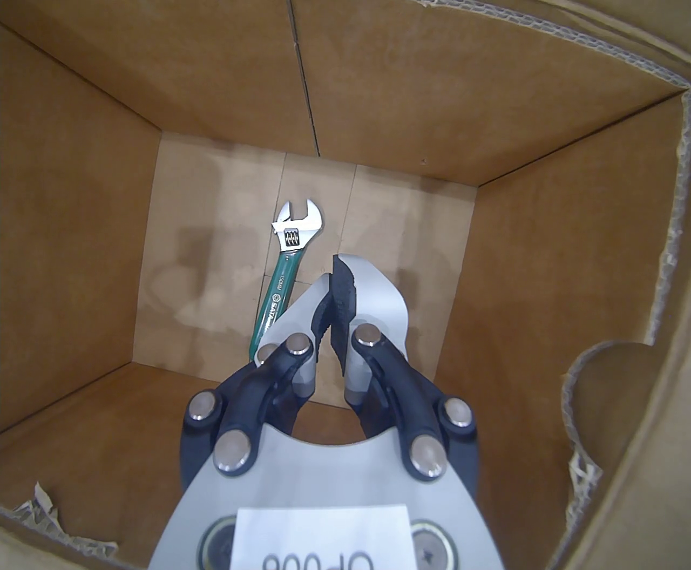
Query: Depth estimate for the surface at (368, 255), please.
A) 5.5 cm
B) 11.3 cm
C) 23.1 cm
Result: C
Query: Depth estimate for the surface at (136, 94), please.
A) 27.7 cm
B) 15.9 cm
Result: B
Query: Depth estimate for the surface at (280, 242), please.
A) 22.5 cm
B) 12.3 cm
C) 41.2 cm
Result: A
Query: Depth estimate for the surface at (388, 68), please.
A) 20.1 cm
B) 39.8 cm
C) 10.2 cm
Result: C
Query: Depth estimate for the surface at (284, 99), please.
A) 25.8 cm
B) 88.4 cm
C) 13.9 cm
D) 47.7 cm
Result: C
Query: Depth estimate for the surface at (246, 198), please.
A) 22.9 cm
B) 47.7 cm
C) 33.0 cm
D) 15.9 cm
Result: A
